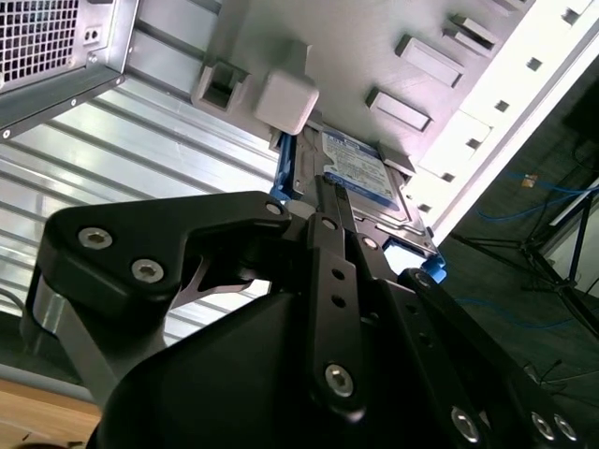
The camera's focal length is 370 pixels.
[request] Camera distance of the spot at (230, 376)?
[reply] 64 mm
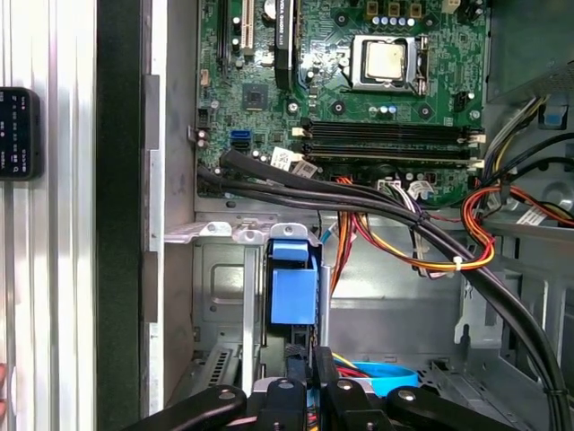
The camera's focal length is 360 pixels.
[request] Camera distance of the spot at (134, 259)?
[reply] 149 mm
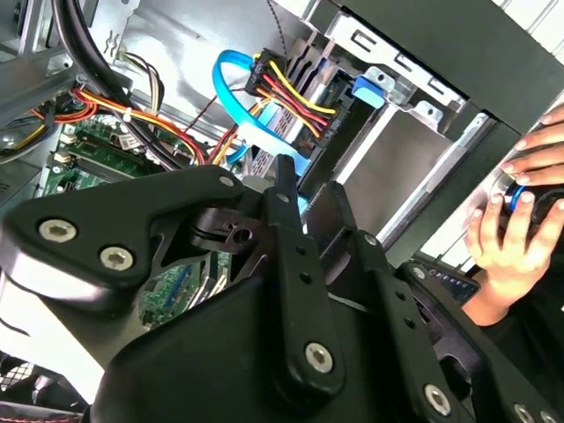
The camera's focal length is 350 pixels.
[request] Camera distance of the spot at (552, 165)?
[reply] 368 mm
